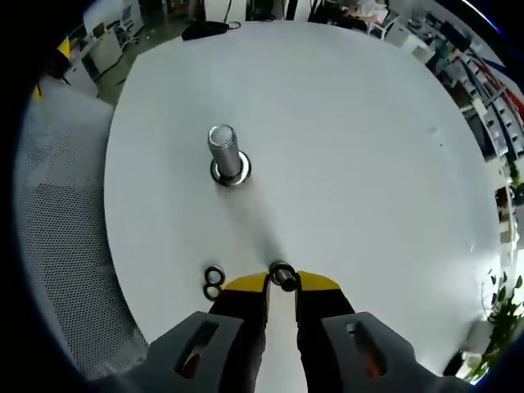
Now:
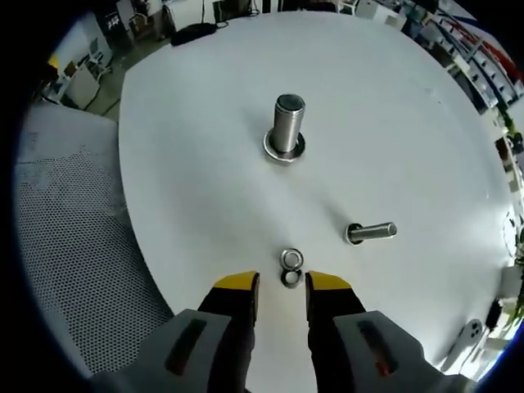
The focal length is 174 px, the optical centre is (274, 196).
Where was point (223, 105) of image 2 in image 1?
[197, 115]
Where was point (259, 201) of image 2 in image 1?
[199, 217]
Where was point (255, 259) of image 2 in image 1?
[185, 266]
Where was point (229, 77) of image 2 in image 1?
[214, 86]
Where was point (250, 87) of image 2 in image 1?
[228, 100]
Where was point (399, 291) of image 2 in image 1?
hidden
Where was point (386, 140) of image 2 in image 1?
[356, 178]
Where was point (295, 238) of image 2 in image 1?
[221, 259]
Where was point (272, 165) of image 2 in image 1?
[218, 186]
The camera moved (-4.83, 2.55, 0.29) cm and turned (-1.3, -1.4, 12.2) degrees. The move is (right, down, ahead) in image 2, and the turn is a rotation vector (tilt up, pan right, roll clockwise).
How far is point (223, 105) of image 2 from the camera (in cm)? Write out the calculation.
Same point in image 1: (197, 115)
Lens distortion: too large to triangulate
Depth ~ 17.4 cm
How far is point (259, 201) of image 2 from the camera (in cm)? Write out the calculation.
Same point in image 1: (199, 217)
Lens distortion: too large to triangulate
Depth ~ 14.8 cm
